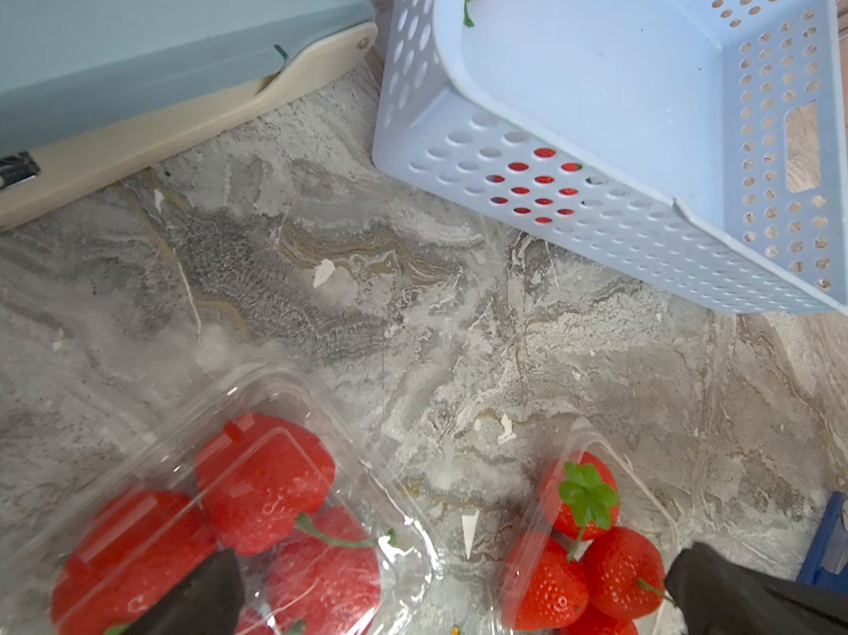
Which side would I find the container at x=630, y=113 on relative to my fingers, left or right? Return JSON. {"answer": "right"}
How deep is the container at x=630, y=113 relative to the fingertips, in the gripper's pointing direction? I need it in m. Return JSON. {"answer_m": 0.281}
